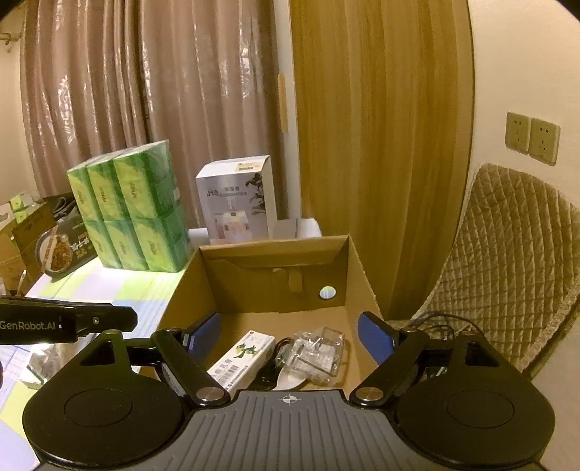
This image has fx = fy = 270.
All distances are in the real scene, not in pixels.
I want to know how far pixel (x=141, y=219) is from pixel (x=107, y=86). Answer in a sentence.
From pixel (x=141, y=219) to pixel (x=107, y=86) it is 124 centimeters.
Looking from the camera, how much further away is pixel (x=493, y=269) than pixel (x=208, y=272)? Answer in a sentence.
Pixel (x=493, y=269) sits deeper in the scene than pixel (x=208, y=272), by 12 centimeters.
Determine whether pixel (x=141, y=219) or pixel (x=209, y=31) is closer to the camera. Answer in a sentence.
Out of pixel (x=141, y=219) and pixel (x=209, y=31), closest to the camera is pixel (x=141, y=219).
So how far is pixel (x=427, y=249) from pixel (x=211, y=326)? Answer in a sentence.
The real-world distance between pixel (x=427, y=249) and pixel (x=211, y=326) is approximately 82 centimeters.
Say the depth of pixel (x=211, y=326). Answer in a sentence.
Seen from the camera, pixel (x=211, y=326) lies at a depth of 12 centimeters.
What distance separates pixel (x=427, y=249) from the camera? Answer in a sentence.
The scene depth at pixel (x=427, y=249) is 79 centimeters.
